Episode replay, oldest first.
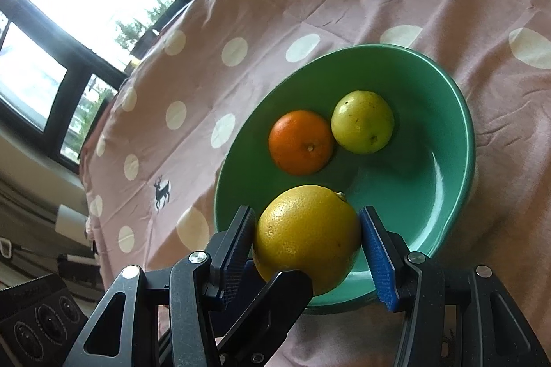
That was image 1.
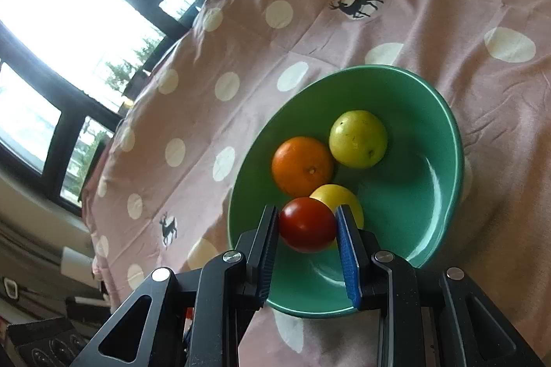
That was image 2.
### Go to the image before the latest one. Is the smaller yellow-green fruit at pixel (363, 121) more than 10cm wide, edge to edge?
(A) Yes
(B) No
(B)

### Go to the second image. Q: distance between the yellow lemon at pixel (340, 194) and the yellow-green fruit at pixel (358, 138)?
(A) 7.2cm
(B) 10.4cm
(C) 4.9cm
(C)

